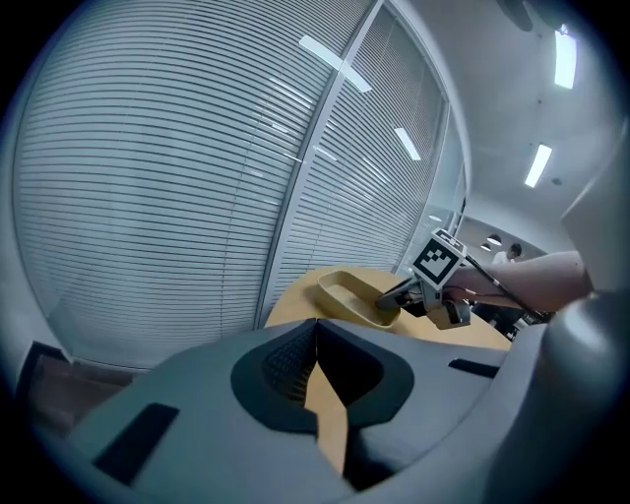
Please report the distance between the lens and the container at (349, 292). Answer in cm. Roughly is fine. 33 cm.
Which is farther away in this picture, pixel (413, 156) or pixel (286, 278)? Pixel (413, 156).
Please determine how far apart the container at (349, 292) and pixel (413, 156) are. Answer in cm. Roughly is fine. 108 cm.
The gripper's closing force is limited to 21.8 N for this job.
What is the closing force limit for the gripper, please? It is 21.8 N.
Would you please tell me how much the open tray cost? I'm sorry, but the photo can't show what the tray cost.
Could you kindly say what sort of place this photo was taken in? It appears to be an indoor room, such as an office, with ceiling lights and glass panels with blinds.
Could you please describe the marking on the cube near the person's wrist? It has a black and white square marker pattern, rather like a blocky code.
